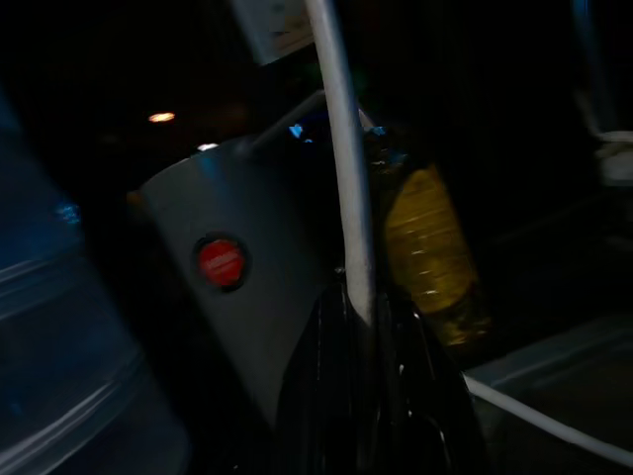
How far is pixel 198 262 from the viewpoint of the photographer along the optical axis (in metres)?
0.297

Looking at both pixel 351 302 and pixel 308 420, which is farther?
pixel 351 302

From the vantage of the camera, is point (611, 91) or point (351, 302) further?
point (611, 91)

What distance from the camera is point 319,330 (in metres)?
0.083

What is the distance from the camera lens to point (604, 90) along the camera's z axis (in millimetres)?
366

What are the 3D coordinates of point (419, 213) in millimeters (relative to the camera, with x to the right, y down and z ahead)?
(89, -20, 369)

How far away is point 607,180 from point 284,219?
0.310m

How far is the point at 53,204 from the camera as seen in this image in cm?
34.6

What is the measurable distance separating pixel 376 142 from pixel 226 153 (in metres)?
0.129

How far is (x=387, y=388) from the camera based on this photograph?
0.236 ft

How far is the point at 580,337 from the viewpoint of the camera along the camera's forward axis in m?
0.342

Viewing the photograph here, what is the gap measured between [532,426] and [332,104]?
32.5cm

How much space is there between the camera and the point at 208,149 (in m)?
0.295

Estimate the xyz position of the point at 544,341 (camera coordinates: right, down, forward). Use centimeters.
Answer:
(19.2, 9.3, 34.9)

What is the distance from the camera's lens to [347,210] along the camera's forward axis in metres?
0.091

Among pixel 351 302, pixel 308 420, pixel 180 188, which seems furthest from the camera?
pixel 180 188

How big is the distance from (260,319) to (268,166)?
11.9 centimetres

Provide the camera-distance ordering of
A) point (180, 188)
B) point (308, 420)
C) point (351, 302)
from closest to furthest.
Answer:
point (308, 420)
point (351, 302)
point (180, 188)

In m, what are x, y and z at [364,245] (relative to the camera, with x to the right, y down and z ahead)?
(0.009, 0.002, 0.090)

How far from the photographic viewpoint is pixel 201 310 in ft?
1.028

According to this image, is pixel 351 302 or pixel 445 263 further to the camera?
pixel 445 263

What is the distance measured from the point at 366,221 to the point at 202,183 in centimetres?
22.7

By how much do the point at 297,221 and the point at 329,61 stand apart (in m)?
0.244
